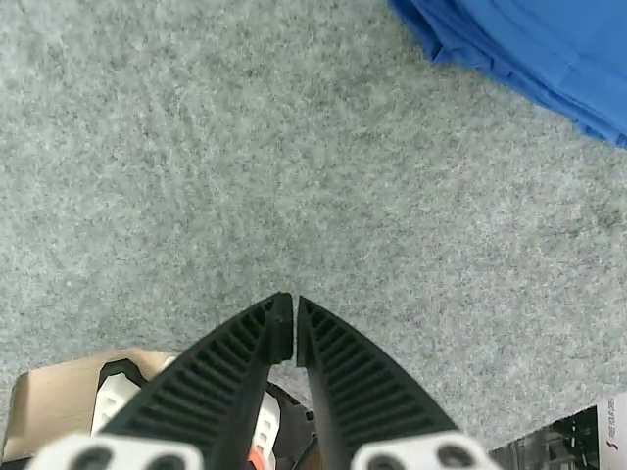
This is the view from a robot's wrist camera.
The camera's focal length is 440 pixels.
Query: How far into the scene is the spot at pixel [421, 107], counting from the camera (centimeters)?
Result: 21.3 centimeters.
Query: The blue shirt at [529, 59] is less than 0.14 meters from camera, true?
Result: No.
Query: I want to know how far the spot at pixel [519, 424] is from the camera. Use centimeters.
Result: 24.7 centimeters.
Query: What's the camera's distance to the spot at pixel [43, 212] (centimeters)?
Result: 21.9 centimeters.
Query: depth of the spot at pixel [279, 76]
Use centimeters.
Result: 20.5 centimeters.
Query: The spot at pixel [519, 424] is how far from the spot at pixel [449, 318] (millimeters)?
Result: 74 millimeters.
